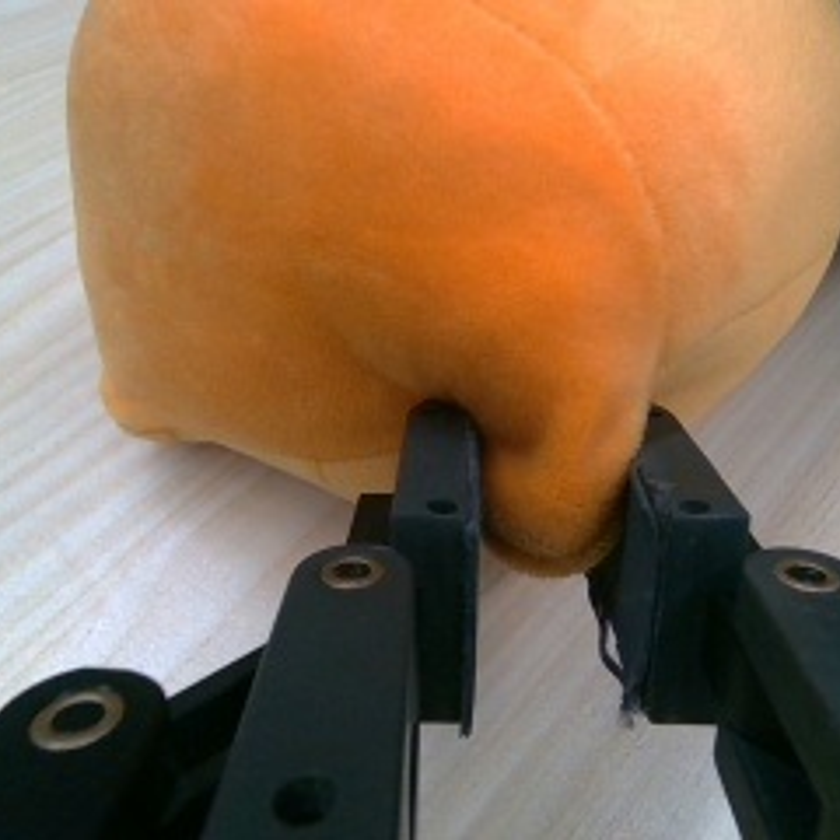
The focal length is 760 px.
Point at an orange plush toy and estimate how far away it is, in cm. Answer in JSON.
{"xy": [488, 204], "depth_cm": 7.6}
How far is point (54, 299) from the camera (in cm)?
18.4
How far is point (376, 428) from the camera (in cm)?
9.6
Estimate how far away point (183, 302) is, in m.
0.097
